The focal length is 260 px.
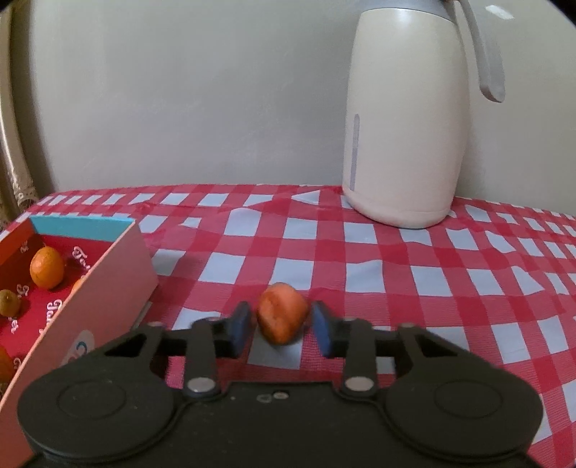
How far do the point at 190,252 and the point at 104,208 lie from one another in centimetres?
19.1

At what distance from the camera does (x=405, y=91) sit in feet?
0.57

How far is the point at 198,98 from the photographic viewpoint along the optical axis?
32.4 cm

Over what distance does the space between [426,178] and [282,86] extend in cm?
21.3

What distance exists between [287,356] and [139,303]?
0.347 feet

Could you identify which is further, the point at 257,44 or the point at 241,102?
the point at 241,102

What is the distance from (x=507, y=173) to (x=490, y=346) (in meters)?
0.33

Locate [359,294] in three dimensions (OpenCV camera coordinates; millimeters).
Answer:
(54, 35, 179)

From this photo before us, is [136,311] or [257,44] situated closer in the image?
[136,311]

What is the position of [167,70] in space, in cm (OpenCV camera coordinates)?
(-16.2, -24.9, 30.1)

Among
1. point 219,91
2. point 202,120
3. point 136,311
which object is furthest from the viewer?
point 202,120

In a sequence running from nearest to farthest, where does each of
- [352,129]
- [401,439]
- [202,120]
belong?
[401,439], [352,129], [202,120]

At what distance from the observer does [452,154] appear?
0.20 m

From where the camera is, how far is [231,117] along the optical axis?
0.34 m

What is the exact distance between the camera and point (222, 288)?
18.9cm

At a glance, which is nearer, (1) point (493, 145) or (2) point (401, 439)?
(2) point (401, 439)

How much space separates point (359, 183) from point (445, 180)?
8.7 cm

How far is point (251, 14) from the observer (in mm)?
247

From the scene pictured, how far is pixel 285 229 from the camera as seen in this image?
0.811 ft

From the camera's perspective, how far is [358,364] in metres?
0.07

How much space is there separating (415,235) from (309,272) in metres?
0.11

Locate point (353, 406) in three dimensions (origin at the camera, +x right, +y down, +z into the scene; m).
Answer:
(0.016, 0.035, 0.049)

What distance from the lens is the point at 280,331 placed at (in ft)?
0.44
